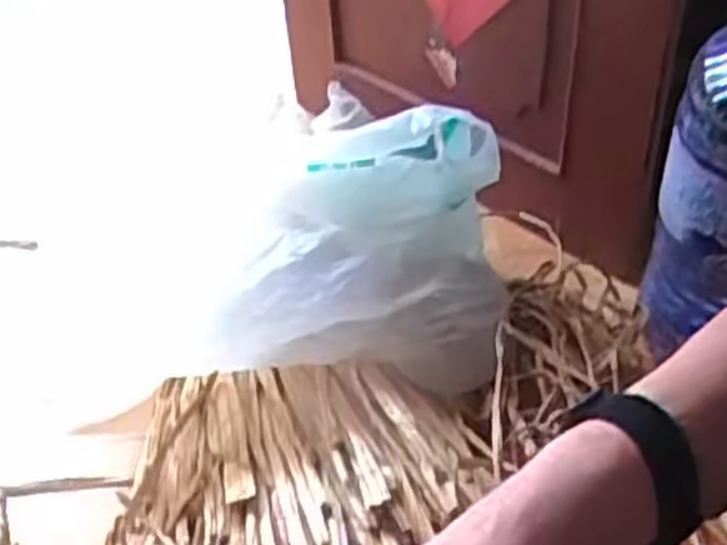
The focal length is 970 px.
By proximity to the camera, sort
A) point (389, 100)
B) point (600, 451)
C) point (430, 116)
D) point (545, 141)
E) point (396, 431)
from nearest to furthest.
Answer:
point (600, 451), point (396, 431), point (430, 116), point (545, 141), point (389, 100)

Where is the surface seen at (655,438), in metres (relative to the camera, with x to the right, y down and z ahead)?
(0.112, 0.064, 0.365)

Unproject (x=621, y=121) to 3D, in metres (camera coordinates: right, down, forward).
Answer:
(0.316, -0.181, 1.212)

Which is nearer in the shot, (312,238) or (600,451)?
(600,451)

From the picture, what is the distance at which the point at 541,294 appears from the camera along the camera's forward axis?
1.151 m

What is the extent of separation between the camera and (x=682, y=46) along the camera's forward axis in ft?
3.850

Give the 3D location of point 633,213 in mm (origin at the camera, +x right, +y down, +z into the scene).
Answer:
(362, -77, 1309)

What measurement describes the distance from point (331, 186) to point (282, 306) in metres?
0.152

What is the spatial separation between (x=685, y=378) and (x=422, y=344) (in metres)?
0.657

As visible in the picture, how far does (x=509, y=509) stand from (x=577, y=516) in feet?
0.087

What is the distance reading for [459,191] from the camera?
44.61 inches

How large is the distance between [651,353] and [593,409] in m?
0.826

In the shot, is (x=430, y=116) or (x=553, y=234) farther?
(x=553, y=234)

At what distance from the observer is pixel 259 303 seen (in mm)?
975

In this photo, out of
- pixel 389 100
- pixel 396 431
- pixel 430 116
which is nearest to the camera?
pixel 396 431

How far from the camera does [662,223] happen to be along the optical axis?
1056mm

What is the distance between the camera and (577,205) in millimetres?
1285

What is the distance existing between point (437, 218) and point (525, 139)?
179 millimetres

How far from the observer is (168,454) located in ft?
3.492

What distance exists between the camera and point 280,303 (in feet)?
3.215

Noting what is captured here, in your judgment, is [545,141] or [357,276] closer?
[357,276]

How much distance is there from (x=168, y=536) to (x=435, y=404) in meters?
0.318

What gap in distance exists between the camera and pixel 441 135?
1.093 metres
